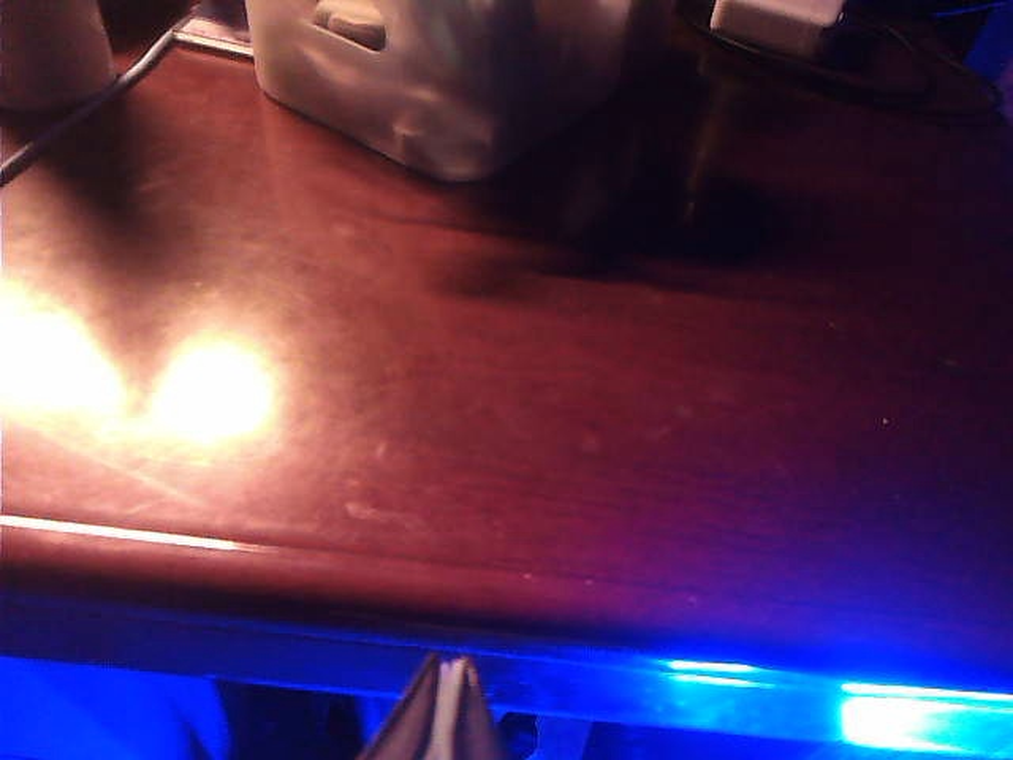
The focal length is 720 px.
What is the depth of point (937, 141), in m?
0.418
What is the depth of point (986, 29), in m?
0.582
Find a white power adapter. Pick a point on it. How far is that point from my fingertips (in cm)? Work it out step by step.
Where the fingertips would meet: pixel (449, 670), depth ≈ 9.5 cm
White power adapter: pixel (789, 27), depth ≈ 46.9 cm
Forward = object depth - fingertip depth = 46.9 - 9.5 = 37.4 cm
Right of the fingertips ≈ 18.4 cm
Down from the fingertips ≈ -26.8 cm
Straight-line distance = sqrt(forward^2 + right^2 + down^2) = sqrt(37.4^2 + 18.4^2 + (-26.8)^2) = 49.6 cm
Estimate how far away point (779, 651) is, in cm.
19.8
